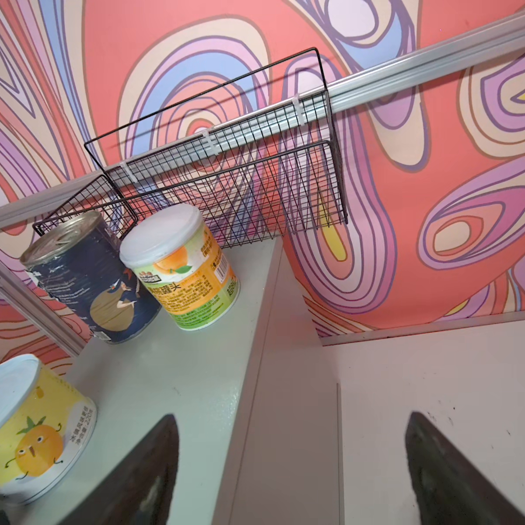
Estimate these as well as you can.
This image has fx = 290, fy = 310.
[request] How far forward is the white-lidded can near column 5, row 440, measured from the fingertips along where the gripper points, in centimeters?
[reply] 5.9 cm forward.
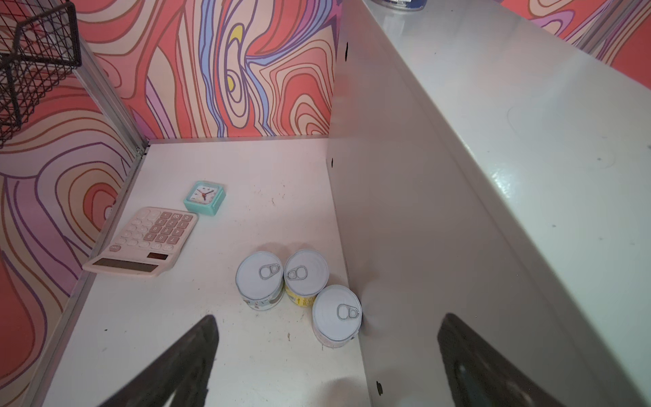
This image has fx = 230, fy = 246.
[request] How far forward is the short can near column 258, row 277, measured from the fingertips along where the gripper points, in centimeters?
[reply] 21.2 cm forward.
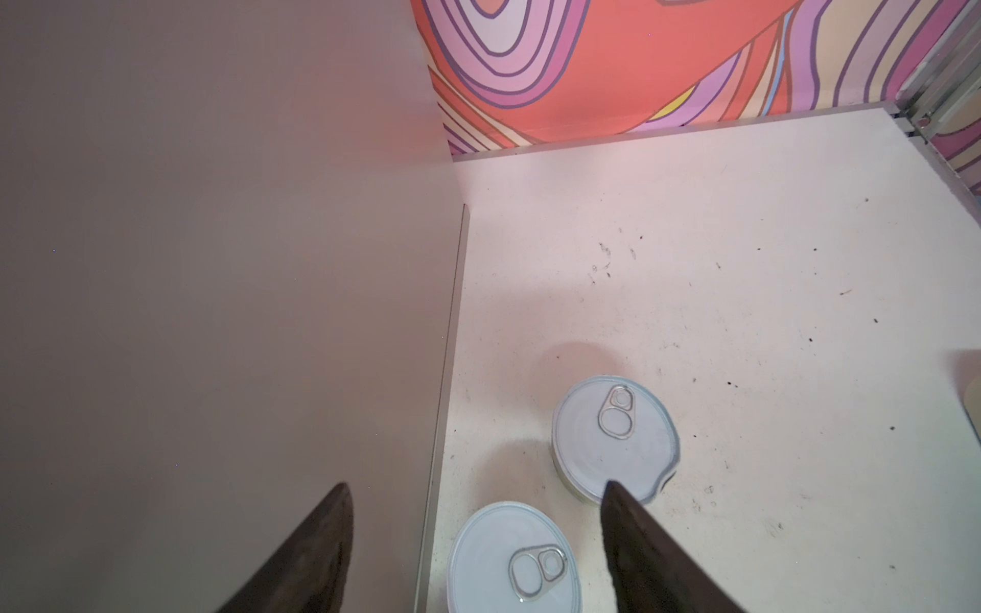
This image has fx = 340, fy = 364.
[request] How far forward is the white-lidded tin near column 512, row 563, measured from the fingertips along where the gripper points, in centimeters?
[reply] 5.0 cm forward.
